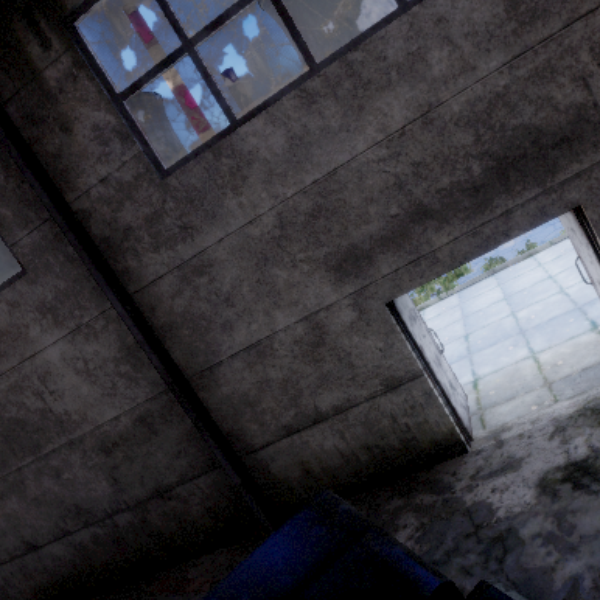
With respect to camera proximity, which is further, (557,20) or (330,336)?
(330,336)

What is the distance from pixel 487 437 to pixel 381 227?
9.94 feet

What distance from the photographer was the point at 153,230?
6.33 m

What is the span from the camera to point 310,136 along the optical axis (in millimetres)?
5493

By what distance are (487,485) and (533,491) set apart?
0.58 metres

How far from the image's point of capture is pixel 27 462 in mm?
8065

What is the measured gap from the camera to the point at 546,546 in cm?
433

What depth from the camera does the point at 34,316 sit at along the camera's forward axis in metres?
7.18

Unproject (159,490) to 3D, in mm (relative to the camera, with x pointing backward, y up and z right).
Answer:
(-7596, -2780, -2025)

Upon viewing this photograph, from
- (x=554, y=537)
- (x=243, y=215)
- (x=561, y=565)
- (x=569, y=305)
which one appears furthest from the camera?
(x=569, y=305)

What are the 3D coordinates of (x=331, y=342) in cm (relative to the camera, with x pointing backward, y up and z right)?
(-619, -52, 42)

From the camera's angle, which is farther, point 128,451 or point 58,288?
point 128,451

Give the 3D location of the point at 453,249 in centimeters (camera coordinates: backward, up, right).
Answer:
(-547, 58, 174)

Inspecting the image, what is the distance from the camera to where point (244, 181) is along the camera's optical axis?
5840 mm

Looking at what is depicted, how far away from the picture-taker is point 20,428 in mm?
7878

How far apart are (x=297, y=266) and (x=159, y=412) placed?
2986mm

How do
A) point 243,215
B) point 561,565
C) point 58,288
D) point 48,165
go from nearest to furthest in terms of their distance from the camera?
1. point 561,565
2. point 243,215
3. point 48,165
4. point 58,288

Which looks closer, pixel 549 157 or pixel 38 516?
pixel 549 157

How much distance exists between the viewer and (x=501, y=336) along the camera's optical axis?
347 inches

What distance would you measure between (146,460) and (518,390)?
17.9 ft

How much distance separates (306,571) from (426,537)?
12.6 feet

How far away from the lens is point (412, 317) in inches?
261

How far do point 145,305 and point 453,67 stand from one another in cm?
468
